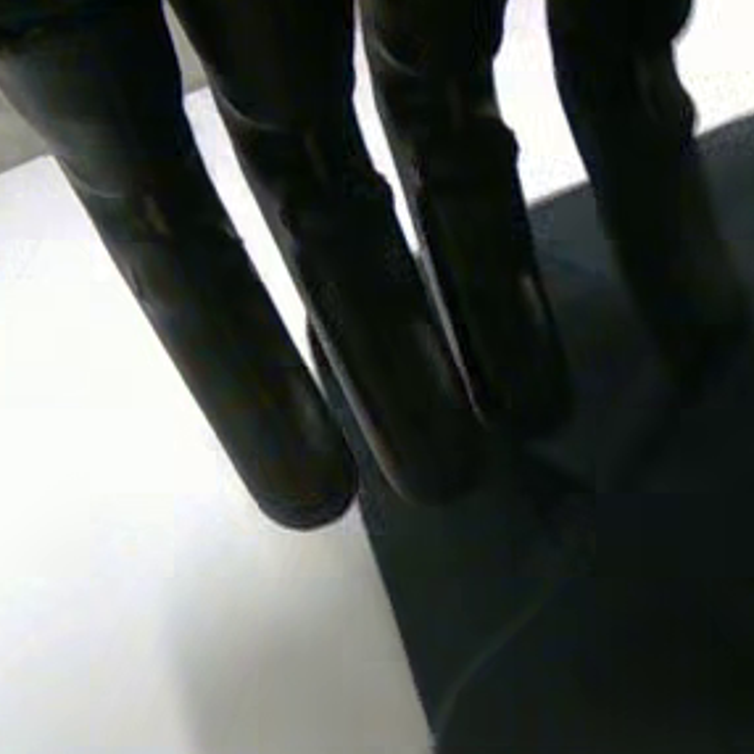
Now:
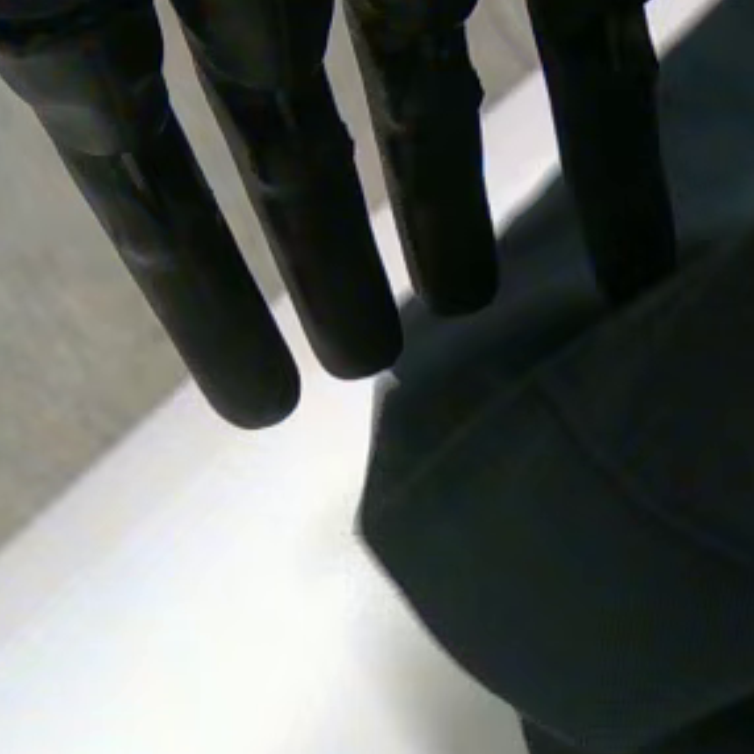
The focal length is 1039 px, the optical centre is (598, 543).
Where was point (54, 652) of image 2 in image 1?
out of view
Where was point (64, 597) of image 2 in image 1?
out of view
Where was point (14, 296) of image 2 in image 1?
out of view
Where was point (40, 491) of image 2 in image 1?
out of view
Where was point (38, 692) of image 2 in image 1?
out of view
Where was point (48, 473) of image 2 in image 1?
out of view
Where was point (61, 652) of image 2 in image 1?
out of view
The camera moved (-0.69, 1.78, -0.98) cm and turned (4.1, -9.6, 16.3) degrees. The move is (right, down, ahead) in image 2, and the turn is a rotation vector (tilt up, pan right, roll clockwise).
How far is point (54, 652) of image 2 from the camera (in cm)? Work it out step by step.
In image 1: out of view, so can't triangulate
Estimated depth: about 37.2 cm
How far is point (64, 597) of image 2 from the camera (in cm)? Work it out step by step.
In image 1: out of view, so can't triangulate
Estimated depth: about 41.2 cm
